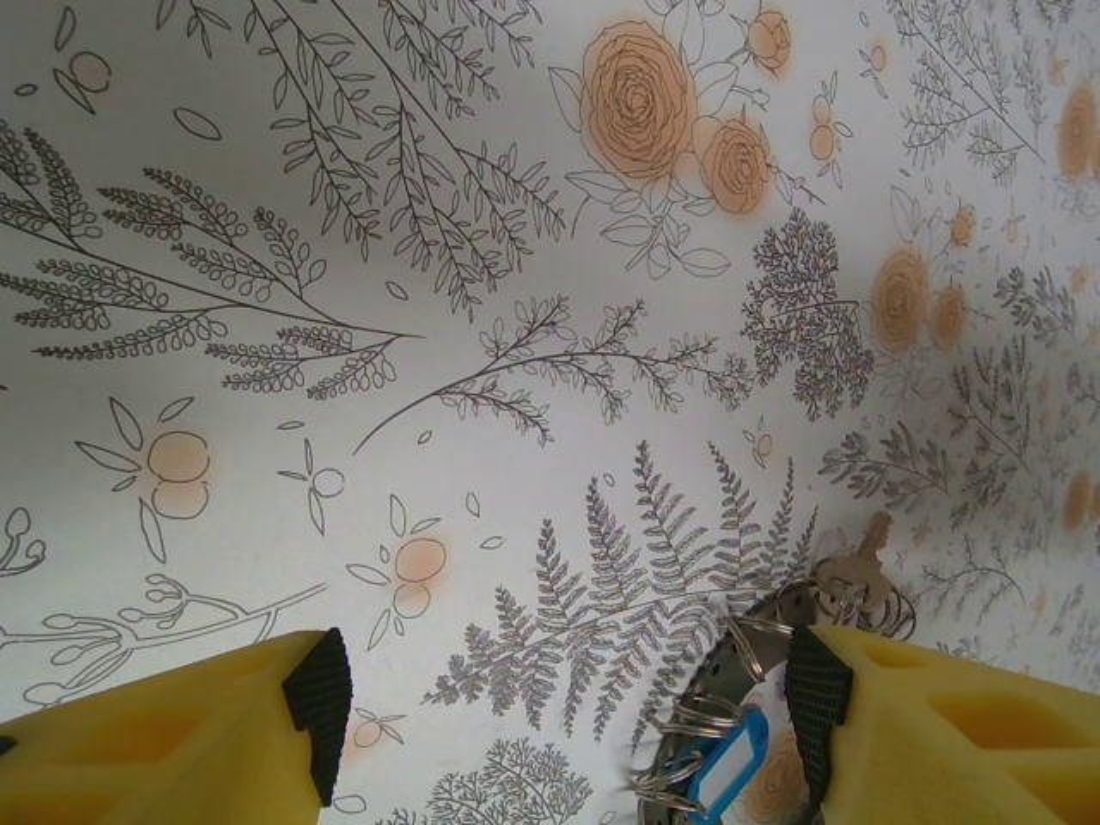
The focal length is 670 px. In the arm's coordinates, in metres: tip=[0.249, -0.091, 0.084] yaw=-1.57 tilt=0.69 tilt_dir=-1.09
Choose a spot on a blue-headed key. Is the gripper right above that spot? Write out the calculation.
Blue-headed key: pixel (731, 765)
Spot straight below the gripper: (378, 527)
Gap right in the picture ~ 0.123 m
Gap up in the picture ~ -0.114 m
Picture right, in the arm's axes = (cos(yaw), sin(yaw)) = (cos(-1.57), sin(-1.57)) = (0.001, -1.000)
Picture up, in the arm's axes = (-sin(yaw), cos(yaw)) = (1.000, 0.001)
Move = gap right * picture right + gap up * picture up = 0.123 * (0.001, -1.000) + (-0.114) * (1.000, 0.001) = (-0.114, -0.123) m
Goal = tip + move = (0.249, -0.091) + (-0.114, -0.123) = (0.135, -0.214) m
Length of the move = sqrt((-0.114)**2 + (-0.123)**2) = 0.168 m
Lined up (within 0.02 m)? 0.168 >= 0.02, so no
